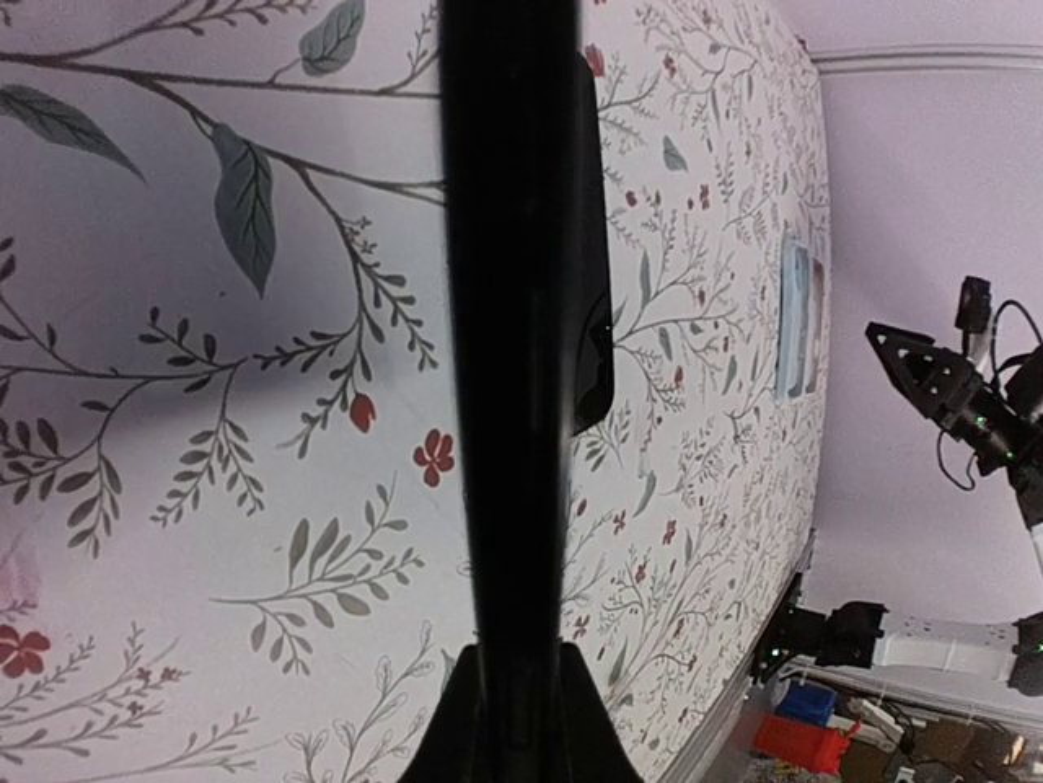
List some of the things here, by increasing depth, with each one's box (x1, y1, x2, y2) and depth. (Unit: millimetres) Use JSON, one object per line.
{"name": "red box", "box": [755, 714, 851, 775], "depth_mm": 738}
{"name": "blue box", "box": [776, 682, 838, 728], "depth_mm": 841}

